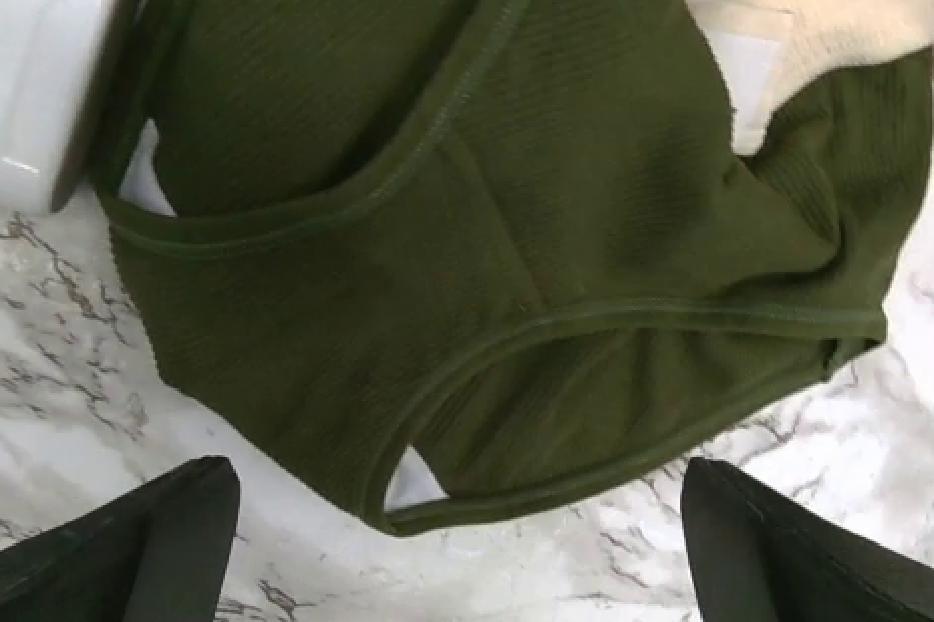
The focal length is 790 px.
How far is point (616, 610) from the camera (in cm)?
26.2
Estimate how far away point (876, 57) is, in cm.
20.7
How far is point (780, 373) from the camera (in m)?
0.241
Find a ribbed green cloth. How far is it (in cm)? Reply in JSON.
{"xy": [472, 236], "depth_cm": 18.4}
